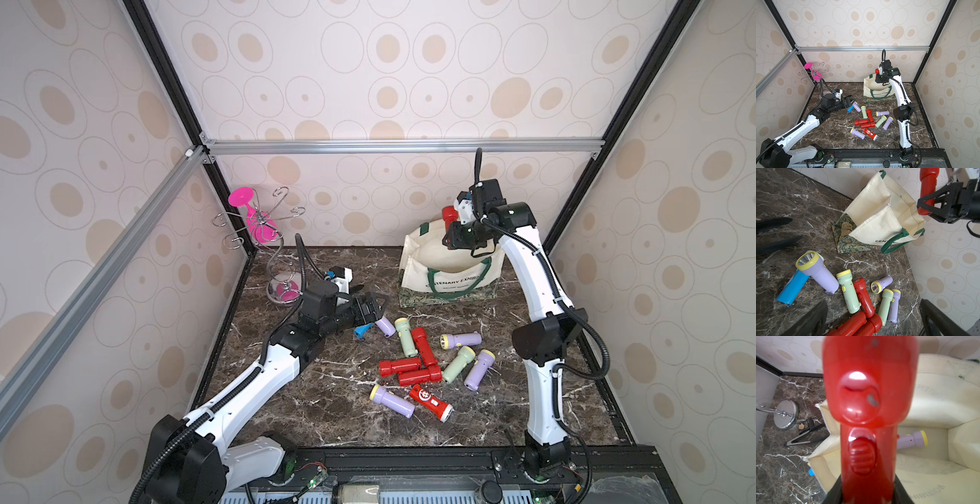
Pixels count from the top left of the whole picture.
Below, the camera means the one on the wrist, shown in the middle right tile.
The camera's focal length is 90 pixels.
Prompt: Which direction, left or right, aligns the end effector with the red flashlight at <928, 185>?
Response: Hmm, right.

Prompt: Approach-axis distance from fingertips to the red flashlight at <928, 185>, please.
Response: I'd say 0.225 metres.

